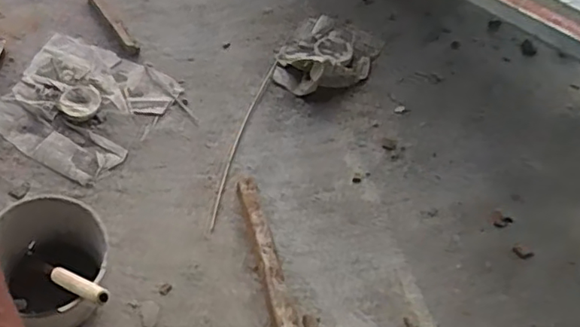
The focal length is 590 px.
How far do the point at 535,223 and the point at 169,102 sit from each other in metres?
1.03

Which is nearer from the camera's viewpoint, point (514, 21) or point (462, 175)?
point (514, 21)

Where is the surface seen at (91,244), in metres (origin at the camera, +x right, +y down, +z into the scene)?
(-0.453, 0.186, 1.317)

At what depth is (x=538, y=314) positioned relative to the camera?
157.5cm

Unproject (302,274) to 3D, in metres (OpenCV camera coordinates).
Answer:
(0.021, 0.263, 1.485)

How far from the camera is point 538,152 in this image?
1885 mm

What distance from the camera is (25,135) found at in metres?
1.55

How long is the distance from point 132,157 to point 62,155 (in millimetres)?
189

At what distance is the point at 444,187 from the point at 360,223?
0.948 ft

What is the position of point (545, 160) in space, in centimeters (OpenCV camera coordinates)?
(71.6, -1.9, 186.6)

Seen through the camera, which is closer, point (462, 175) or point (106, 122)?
point (106, 122)

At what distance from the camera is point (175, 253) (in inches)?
57.49

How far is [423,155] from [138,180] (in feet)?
2.70

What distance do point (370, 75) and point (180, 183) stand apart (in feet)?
2.50

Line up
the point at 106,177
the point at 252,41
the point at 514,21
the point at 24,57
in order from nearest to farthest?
the point at 514,21 < the point at 106,177 < the point at 24,57 < the point at 252,41

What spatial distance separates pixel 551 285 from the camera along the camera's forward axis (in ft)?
5.32

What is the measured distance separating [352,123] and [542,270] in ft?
1.99

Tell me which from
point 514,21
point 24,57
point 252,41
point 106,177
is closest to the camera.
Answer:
point 514,21

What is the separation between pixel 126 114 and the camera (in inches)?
64.72

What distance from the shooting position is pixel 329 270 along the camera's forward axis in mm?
1519

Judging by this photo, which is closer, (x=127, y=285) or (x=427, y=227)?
(x=127, y=285)

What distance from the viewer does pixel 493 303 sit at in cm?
158.0

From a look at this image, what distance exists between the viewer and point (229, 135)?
5.549 feet
